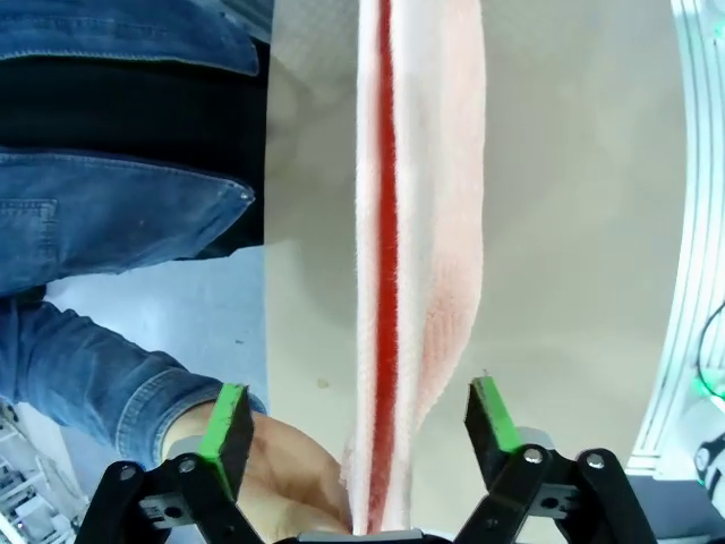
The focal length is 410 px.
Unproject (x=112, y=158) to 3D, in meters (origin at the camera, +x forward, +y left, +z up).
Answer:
(0.352, 0.251, 0.122)

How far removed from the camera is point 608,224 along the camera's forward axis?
45.4 centimetres

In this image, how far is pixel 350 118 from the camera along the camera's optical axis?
53.9cm

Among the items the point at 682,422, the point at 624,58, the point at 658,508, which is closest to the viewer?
the point at 624,58

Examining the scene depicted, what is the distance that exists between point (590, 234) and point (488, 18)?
12.31 inches

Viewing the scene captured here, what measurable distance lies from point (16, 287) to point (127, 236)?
0.464ft

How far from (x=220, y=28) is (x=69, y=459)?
3.377 metres

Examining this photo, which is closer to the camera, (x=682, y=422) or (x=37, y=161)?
(x=37, y=161)

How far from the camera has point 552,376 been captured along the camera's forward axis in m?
0.511

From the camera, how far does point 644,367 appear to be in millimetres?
465

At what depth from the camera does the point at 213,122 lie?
1.594ft

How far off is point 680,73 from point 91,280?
2.659 metres

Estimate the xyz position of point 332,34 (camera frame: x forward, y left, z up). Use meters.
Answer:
(0.525, 0.042, 0.354)

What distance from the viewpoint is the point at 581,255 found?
0.473 m

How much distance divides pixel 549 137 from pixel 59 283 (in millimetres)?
2834

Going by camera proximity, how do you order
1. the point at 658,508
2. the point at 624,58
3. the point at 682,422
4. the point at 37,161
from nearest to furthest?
the point at 37,161, the point at 624,58, the point at 682,422, the point at 658,508

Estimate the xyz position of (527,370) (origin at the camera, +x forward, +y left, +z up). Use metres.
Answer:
(0.521, -0.226, -0.124)

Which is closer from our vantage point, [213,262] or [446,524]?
[446,524]

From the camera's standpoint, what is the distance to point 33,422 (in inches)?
100.67

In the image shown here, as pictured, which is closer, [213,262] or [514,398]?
[514,398]

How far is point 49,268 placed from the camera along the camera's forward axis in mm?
336

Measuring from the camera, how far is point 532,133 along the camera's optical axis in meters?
0.466

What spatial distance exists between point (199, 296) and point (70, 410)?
5.137 feet
